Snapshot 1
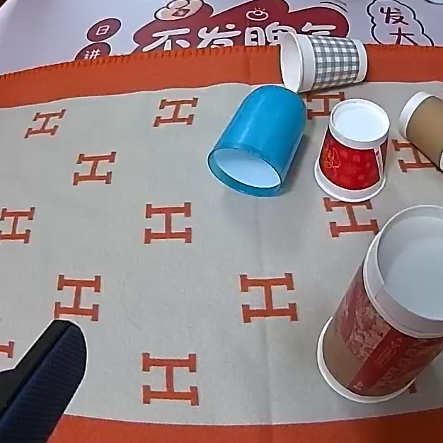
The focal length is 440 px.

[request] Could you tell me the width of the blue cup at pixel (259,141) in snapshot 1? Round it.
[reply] 3 inches
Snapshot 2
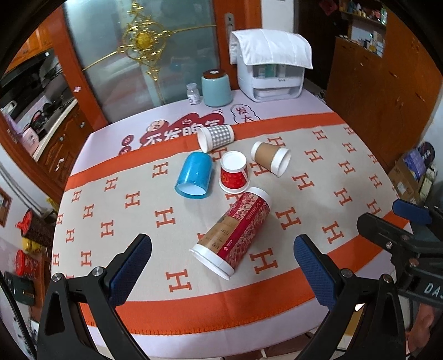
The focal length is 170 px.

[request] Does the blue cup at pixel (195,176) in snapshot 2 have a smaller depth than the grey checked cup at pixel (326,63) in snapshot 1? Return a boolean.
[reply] True
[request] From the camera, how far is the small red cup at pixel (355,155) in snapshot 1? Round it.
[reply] 15 inches
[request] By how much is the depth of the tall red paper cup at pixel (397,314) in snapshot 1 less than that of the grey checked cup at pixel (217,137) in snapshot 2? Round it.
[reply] 10 inches
